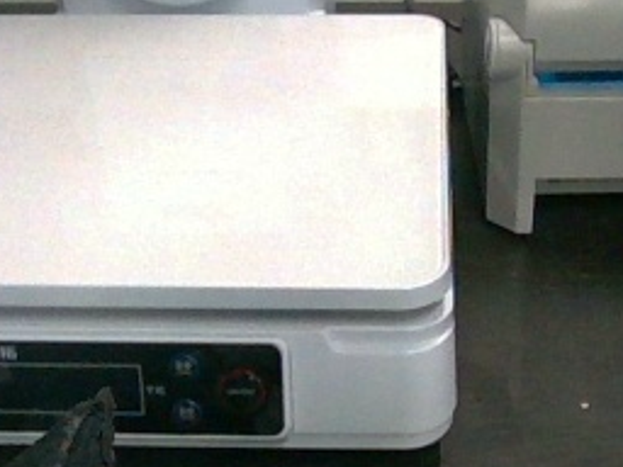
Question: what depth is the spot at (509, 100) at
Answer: 19.3 inches

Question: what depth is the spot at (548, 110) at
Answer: 19.2 inches

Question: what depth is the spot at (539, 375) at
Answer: 17.2 inches

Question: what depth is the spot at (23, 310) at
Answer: 14.4 inches

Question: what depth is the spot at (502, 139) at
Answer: 20.0 inches

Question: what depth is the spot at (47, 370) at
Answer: 14.4 inches

